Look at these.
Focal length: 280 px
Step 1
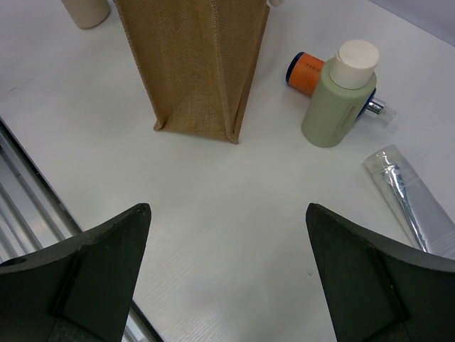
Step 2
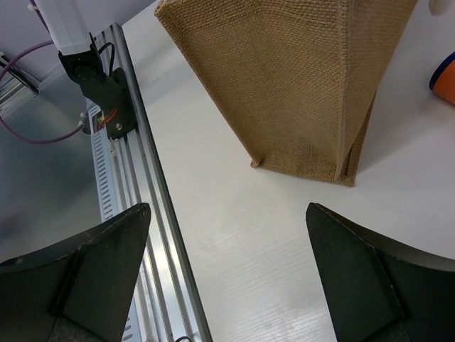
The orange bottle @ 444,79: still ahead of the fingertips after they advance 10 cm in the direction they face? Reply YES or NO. YES.
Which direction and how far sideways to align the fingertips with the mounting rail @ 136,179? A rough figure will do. That's 17 cm to the left.
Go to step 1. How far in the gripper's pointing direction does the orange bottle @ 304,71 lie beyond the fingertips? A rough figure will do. Around 33 cm forward.
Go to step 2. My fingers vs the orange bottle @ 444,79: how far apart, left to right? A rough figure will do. 25 cm to the right, approximately.
